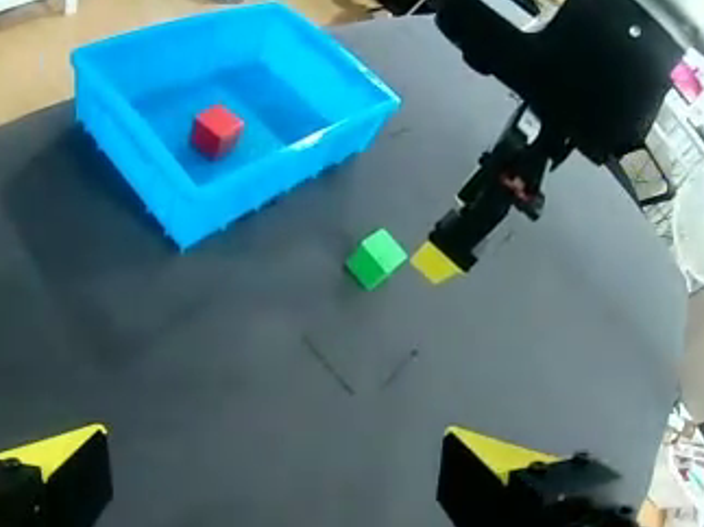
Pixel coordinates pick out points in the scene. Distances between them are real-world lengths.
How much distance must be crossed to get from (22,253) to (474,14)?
0.997 ft

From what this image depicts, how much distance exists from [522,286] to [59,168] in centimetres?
43.1

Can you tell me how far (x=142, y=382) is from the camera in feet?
0.81

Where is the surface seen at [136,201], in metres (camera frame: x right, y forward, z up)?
(-0.156, 0.306, 0.046)

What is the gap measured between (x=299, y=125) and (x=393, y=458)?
0.982 feet

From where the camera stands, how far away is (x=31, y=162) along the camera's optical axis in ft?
0.92

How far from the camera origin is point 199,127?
330 millimetres

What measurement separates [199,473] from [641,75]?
30.7 centimetres

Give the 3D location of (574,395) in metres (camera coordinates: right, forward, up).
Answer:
(0.225, 0.405, -0.127)

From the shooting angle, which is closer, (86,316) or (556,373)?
(86,316)

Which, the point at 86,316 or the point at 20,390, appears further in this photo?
the point at 86,316

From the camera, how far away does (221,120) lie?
33.3 centimetres

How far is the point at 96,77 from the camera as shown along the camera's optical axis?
0.26 m

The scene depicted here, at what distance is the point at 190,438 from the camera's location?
24.4cm

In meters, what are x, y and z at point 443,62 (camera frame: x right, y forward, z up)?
(0.147, 0.637, 0.300)

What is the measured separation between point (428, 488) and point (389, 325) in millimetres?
127

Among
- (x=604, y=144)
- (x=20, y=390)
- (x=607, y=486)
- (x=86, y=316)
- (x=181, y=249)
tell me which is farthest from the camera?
(x=181, y=249)

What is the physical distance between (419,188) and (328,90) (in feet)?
0.43

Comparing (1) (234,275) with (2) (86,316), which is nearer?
(2) (86,316)

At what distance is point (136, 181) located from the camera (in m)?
0.30

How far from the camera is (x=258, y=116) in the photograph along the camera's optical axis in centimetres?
39.8

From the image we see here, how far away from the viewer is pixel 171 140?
34.0 centimetres

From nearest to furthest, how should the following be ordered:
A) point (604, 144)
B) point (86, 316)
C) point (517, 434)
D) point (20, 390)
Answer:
point (604, 144) < point (20, 390) < point (86, 316) < point (517, 434)
